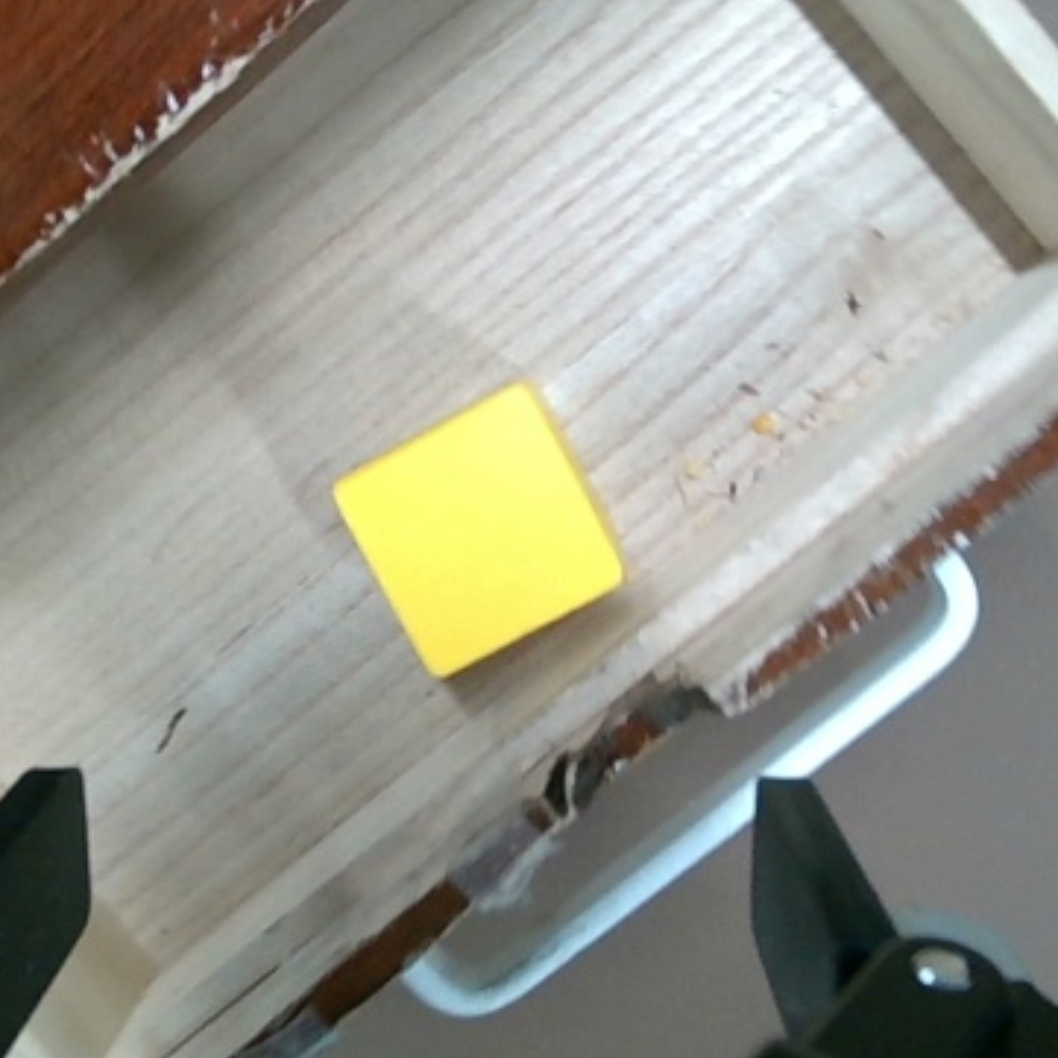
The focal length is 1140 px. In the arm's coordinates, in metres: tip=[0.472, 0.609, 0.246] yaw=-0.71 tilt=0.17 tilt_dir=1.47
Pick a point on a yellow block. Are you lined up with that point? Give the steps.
Yellow block: pixel (476, 520)
Going straight down, the gripper lands at: (490, 672)
Gap right in the image ~ -0.002 m
Gap up in the image ~ 0.034 m
Image right, in the arm's axes = (cos(yaw), sin(yaw)) = (cos(-0.71), sin(-0.71)) = (0.758, -0.652)
Image up, in the arm's axes = (-sin(yaw), cos(yaw)) = (0.652, 0.758)
Move = gap right * image right + gap up * image up = -0.002 * (0.758, -0.652) + 0.034 * (0.652, 0.758) = (0.021, 0.027) m
Goal = tip + move = (0.472, 0.609) + (0.021, 0.027) = (0.493, 0.636) m
Length of the move = sqrt(0.021**2 + 0.027**2) = 0.034 m
Lined up (within 0.02 m)? 0.034 >= 0.02, so no
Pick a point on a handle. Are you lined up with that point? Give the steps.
Handle: pixel (455, 986)
Going straight down, the gripper lands at: (490, 672)
Gap right in the image ~ -0.012 m
Gap up in the image ~ -0.079 m
Image right, in the arm's axes = (cos(yaw), sin(yaw)) = (cos(-0.71), sin(-0.71)) = (0.758, -0.652)
Image up, in the arm's axes = (-sin(yaw), cos(yaw)) = (0.652, 0.758)
Move = gap right * image right + gap up * image up = -0.012 * (0.758, -0.652) + (-0.079) * (0.652, 0.758) = (-0.061, -0.052) m
Goal = tip + move = (0.472, 0.609) + (-0.061, -0.052) = (0.411, 0.557) m
Length of the move = sqrt((-0.061)**2 + (-0.052)**2) = 0.080 m
Lined up (within 0.02 m)? 0.080 >= 0.02, so no
